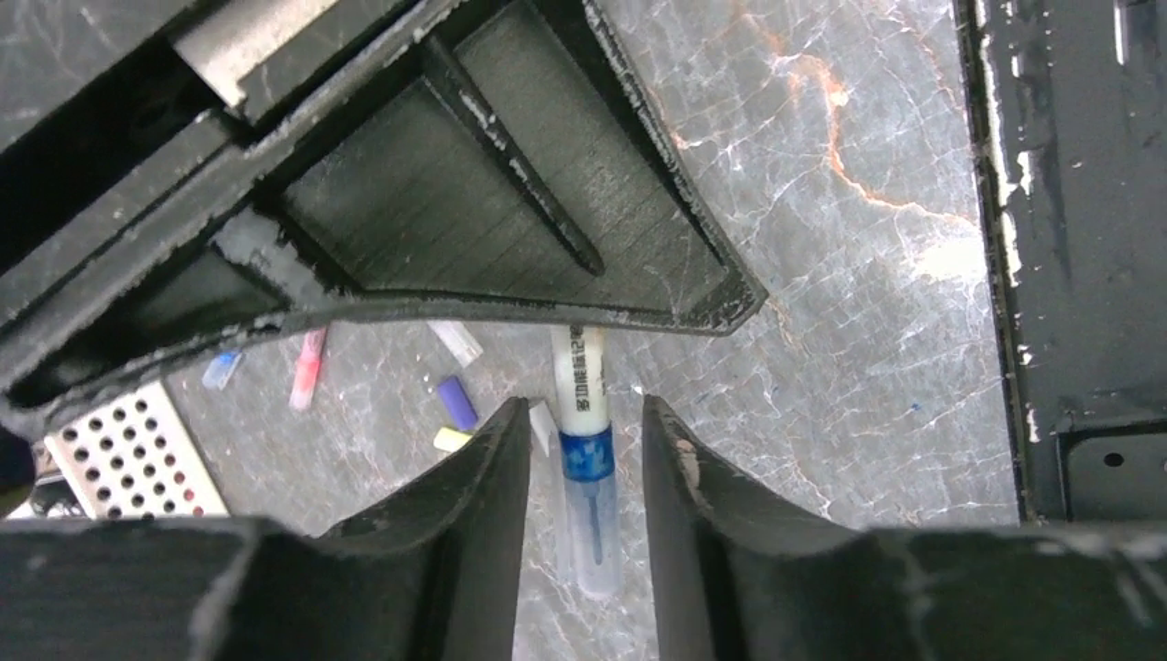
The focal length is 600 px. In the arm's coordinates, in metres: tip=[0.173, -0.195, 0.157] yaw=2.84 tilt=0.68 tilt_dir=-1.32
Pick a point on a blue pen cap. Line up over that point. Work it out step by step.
Blue pen cap: at (589, 457)
Going straight down, the gripper lands at: (710, 280)
Offset right in the picture ≈ 0.010 m, ignoring height (the point only appears left of the landing spot because of the viewpoint)
Offset up in the picture ≈ -0.001 m
Picture right, in the arm's axes = (cos(yaw), sin(yaw)) = (cos(2.84), sin(2.84)) = (-0.955, 0.297)
Picture up, in the arm's axes = (-sin(yaw), cos(yaw)) = (-0.297, -0.955)
Move = offset right * picture right + offset up * picture up = 0.010 * (-0.955, 0.297) + (-0.001) * (-0.297, -0.955) = (-0.009, 0.004) m
New position = tip + move = (0.173, -0.195) + (-0.009, 0.004) = (0.164, -0.191) m
Length of the move = sqrt((-0.009)^2 + 0.004^2) = 0.010 m
Lined up already (within 0.02 m)? 0.010 < 0.02, so yes
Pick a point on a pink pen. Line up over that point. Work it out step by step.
Pink pen: at (314, 365)
Going straight down, the gripper lands at: (710, 280)
Offset right in the picture ≈ -0.247 m
Offset up in the picture ≈ -0.075 m
Picture right, in the arm's axes = (cos(yaw), sin(yaw)) = (cos(2.84), sin(2.84)) = (-0.955, 0.297)
Picture up, in the arm's axes = (-sin(yaw), cos(yaw)) = (-0.297, -0.955)
Move = offset right * picture right + offset up * picture up = -0.247 * (-0.955, 0.297) + (-0.075) * (-0.297, -0.955) = (0.258, -0.002) m
New position = tip + move = (0.173, -0.195) + (0.258, -0.002) = (0.431, -0.197) m
Length of the move = sqrt(0.258^2 + (-0.002)^2) = 0.258 m
Lined up already (within 0.02 m)? 0.258 >= 0.02, so no
